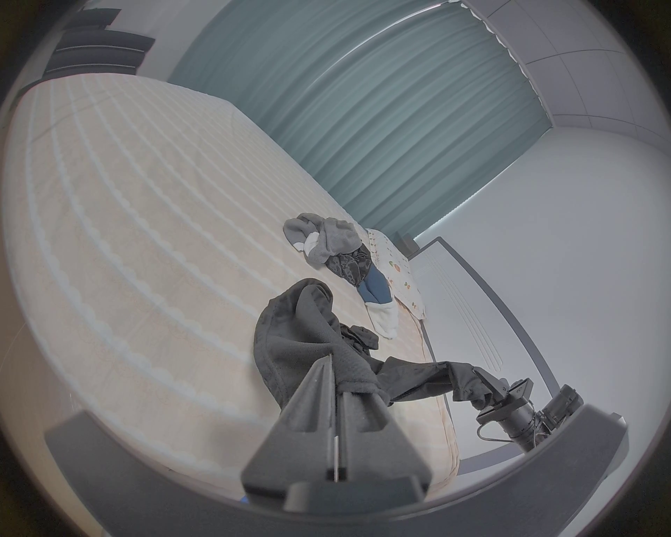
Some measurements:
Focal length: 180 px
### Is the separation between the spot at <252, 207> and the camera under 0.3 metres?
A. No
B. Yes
A

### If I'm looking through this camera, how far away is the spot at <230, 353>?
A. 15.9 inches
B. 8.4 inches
B

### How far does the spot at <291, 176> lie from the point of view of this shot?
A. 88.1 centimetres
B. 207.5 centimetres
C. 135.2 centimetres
A

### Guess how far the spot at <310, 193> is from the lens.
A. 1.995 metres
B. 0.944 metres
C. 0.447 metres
B

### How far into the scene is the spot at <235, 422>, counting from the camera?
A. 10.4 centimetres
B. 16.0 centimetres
B

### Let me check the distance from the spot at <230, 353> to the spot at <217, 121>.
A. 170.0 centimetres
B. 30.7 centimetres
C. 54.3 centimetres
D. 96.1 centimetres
D

